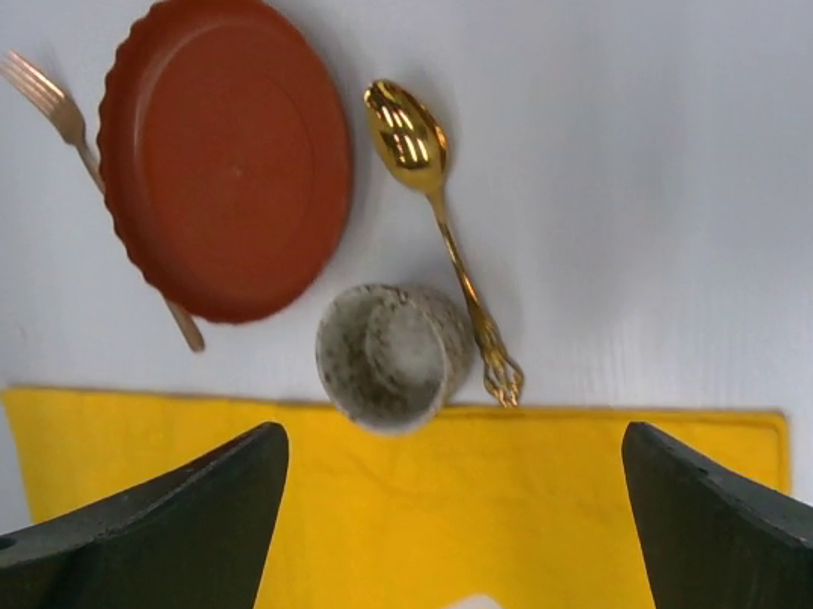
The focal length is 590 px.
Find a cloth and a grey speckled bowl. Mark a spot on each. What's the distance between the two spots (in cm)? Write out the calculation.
Cloth: at (457, 562), depth ≈ 32.7 cm
Grey speckled bowl: at (396, 348), depth ≈ 31.0 cm
Gap in the image plane ≈ 12.3 cm
Depth gap = 32.7 - 31.0 = 1.7 cm
Straight-line distance = √(gap in the image plane² + depth gap²) = √(12.3² + 1.7²) = 12.4 cm
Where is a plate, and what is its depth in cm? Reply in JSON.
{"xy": [224, 141], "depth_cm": 32.6}
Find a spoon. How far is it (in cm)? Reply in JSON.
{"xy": [405, 132], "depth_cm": 26.4}
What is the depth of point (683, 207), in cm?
24.6
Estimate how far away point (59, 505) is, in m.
0.460
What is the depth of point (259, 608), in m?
0.395
